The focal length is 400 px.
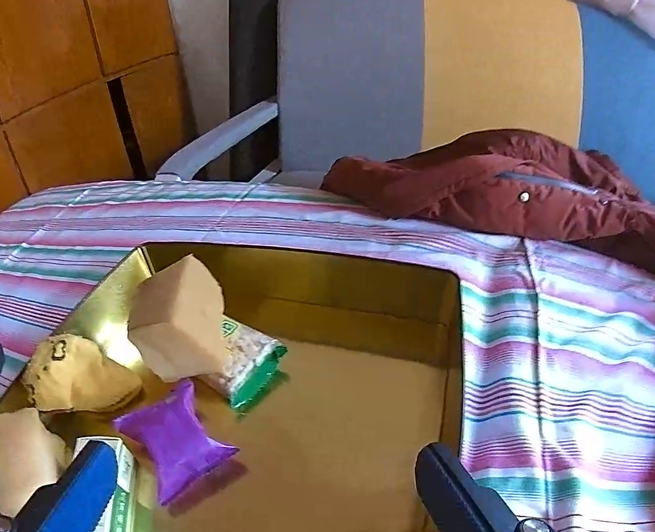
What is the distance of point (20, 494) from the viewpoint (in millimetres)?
129

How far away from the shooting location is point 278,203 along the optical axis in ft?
1.569

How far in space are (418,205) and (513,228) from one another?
10.8 cm

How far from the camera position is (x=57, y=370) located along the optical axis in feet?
0.642

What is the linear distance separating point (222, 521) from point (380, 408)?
123 mm

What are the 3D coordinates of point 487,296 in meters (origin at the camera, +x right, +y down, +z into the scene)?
(0.149, 0.023, 0.345)

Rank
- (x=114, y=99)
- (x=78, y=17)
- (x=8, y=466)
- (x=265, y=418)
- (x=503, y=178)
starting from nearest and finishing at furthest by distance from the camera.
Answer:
(x=8, y=466)
(x=265, y=418)
(x=503, y=178)
(x=78, y=17)
(x=114, y=99)

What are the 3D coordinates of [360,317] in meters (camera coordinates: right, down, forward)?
(0.027, 0.041, 0.314)

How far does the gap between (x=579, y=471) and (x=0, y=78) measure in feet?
3.877

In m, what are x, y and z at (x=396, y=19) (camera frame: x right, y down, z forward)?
(0.185, -0.593, 0.807)

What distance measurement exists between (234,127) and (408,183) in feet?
1.916

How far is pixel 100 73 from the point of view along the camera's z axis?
0.938 meters

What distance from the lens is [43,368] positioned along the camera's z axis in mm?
192

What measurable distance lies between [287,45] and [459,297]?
0.917 meters

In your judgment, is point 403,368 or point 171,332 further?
point 403,368

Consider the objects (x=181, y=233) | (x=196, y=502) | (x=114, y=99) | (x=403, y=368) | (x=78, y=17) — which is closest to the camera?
(x=196, y=502)

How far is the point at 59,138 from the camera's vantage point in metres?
0.851

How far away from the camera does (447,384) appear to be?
25.4 cm

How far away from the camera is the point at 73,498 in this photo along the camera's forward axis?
68 millimetres

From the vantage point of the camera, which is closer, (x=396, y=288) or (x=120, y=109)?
(x=396, y=288)

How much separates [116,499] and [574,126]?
1.016m

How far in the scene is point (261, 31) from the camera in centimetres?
97.9

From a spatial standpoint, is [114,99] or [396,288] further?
[114,99]
